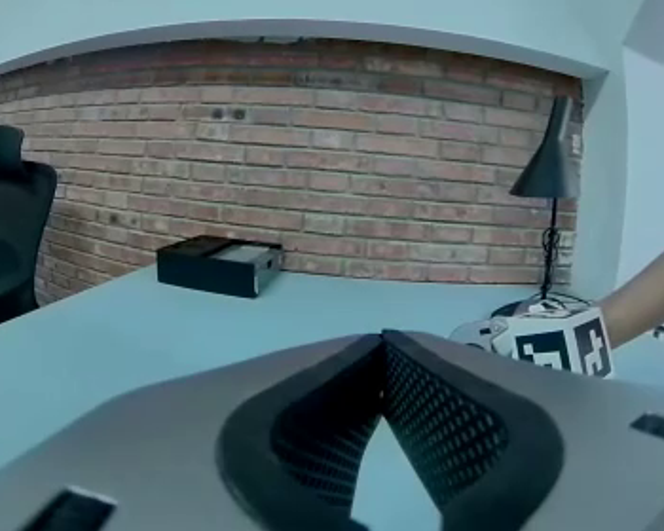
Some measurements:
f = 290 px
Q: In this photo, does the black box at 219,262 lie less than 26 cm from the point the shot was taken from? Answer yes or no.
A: no
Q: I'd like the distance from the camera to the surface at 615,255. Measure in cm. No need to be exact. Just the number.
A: 53
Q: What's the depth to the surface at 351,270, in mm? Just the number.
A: 805
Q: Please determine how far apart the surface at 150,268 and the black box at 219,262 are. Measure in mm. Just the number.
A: 269
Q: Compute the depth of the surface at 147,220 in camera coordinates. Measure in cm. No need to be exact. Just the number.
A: 86
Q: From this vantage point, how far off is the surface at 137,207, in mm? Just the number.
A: 854
